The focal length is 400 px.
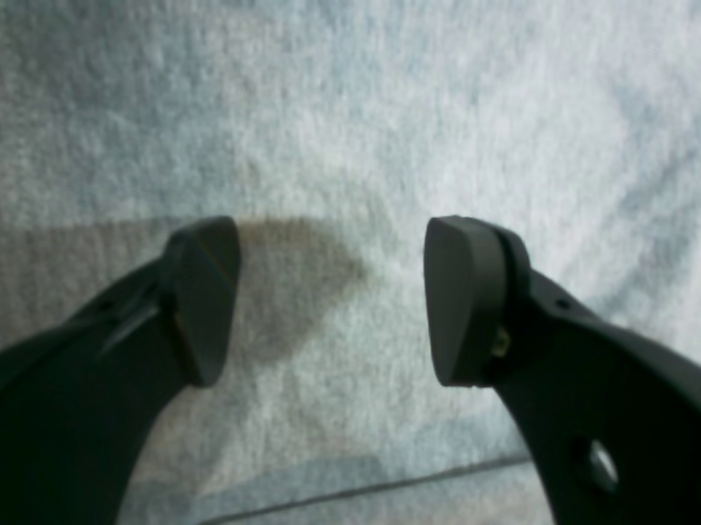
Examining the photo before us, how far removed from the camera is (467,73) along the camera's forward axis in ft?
0.46

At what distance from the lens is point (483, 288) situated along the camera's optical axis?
3.08 inches

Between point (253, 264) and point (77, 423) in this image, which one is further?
point (253, 264)

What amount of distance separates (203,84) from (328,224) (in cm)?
5.5

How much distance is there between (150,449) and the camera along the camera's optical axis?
0.389 ft

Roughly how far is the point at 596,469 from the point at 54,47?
15.6 centimetres

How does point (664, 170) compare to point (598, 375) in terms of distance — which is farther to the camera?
point (664, 170)

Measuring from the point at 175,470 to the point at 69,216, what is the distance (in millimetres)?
82

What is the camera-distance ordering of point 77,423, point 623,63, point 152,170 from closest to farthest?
1. point 77,423
2. point 152,170
3. point 623,63

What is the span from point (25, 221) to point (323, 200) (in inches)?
3.27

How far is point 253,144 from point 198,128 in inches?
0.62

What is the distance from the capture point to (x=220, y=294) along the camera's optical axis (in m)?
0.10

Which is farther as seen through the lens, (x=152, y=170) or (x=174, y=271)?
(x=152, y=170)

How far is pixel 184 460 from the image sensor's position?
0.12 m

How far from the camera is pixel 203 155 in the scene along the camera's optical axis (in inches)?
4.57

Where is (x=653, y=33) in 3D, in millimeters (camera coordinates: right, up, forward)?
(123, 93, 163)

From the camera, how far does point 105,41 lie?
106 millimetres

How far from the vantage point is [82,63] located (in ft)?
0.34

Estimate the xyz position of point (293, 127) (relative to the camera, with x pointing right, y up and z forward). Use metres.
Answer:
(-0.018, 0.042, 0.123)

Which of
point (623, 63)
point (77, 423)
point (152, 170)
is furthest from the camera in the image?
point (623, 63)

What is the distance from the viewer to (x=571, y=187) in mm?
157

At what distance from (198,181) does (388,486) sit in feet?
0.41

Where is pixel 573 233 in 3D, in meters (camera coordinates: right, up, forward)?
(0.089, 0.012, 0.161)
